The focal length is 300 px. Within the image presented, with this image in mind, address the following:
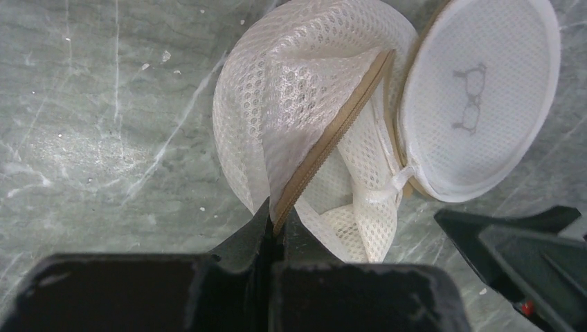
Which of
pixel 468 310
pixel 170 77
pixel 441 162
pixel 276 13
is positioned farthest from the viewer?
pixel 468 310

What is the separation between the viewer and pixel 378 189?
0.205 meters

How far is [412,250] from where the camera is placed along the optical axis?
0.281 metres

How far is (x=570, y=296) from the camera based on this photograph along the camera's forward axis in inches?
6.89

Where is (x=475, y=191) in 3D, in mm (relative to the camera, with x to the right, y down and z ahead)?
(151, 20, 245)

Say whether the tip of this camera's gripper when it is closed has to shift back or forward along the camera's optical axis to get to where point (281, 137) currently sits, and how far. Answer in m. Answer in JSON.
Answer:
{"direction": "back", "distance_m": 0.031}

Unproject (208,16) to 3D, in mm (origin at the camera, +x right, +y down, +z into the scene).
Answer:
(-49, -87, 171)

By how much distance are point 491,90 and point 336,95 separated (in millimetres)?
179

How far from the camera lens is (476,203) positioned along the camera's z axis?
11.08 inches

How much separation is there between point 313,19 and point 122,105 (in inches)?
4.74

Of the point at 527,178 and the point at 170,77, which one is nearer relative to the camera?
the point at 170,77

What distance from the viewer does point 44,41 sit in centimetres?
15.5

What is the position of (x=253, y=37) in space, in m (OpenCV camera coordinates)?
(-0.020, -0.067, 0.153)

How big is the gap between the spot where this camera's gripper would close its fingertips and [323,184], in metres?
0.077

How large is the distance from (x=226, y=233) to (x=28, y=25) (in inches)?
6.50

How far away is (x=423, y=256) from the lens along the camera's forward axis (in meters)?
0.288

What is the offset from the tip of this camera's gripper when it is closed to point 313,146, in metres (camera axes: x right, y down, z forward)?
(0.014, -0.025, -0.035)

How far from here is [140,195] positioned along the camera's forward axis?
0.197 metres

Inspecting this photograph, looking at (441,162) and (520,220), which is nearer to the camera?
(441,162)

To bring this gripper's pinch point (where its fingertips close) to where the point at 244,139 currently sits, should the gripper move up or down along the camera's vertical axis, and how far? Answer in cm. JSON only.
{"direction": "up", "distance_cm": 3.2}

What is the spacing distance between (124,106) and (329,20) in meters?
0.127

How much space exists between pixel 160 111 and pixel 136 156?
0.108 feet

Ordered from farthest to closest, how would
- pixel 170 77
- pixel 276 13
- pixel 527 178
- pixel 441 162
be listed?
1. pixel 527 178
2. pixel 441 162
3. pixel 170 77
4. pixel 276 13

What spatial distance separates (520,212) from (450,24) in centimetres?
22.0

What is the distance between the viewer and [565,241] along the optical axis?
0.596 ft

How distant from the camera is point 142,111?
0.179m

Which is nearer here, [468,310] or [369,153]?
[369,153]
